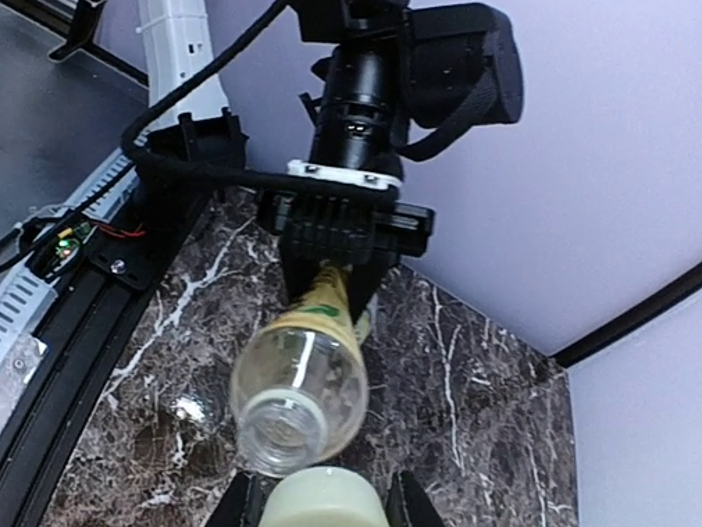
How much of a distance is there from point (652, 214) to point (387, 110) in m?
0.573

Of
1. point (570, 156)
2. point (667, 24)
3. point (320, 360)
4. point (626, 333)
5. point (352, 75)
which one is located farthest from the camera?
point (626, 333)

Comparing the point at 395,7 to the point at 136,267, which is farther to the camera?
the point at 136,267

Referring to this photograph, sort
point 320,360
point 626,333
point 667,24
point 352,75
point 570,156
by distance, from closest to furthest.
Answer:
point 320,360
point 352,75
point 667,24
point 570,156
point 626,333

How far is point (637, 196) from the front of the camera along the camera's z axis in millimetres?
615

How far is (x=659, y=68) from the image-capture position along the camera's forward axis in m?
0.477

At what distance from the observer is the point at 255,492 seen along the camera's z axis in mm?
85

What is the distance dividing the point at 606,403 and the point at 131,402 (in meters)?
0.764

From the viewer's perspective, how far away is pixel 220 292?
49.3 cm

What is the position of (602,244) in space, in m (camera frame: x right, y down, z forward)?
(0.400, -0.029, 0.685)

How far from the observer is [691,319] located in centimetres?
67.6

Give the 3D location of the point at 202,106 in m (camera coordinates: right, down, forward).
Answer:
(-0.129, -0.137, 0.385)

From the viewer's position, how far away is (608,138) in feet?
1.840

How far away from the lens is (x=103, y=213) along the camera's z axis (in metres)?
0.450

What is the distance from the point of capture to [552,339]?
861mm

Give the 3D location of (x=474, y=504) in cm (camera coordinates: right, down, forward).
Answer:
(15.8, 30.1, 53.4)

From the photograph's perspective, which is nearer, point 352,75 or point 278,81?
point 352,75

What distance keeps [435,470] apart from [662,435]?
0.408m

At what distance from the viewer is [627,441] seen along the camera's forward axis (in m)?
0.671

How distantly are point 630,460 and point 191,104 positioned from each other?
31.49 inches

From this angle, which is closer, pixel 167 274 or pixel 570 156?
pixel 167 274

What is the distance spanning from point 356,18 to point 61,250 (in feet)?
1.130

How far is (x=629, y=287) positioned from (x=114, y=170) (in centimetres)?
81.3
